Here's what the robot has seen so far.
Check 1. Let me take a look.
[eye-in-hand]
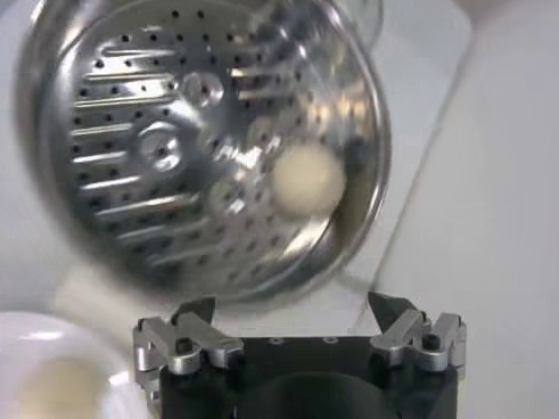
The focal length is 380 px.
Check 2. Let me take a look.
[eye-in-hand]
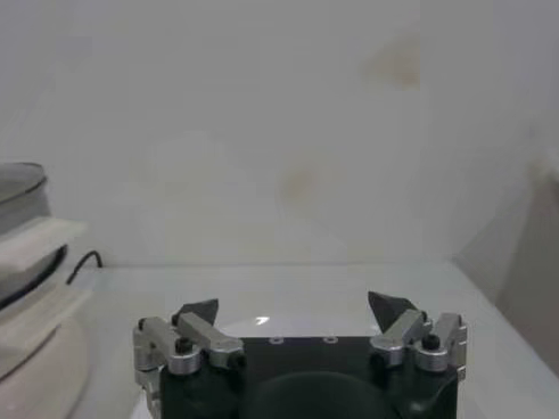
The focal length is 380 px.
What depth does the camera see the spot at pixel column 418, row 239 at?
0.631m
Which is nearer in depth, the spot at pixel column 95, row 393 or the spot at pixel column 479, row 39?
the spot at pixel column 95, row 393
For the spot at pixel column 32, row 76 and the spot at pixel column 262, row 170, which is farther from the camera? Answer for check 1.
the spot at pixel column 262, row 170
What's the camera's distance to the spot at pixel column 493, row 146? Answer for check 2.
0.580m
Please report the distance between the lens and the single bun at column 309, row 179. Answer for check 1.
0.342m
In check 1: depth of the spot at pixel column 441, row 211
0.552m
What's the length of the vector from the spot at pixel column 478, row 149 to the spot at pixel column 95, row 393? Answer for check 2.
0.612m
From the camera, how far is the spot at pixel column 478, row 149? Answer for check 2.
0.582m
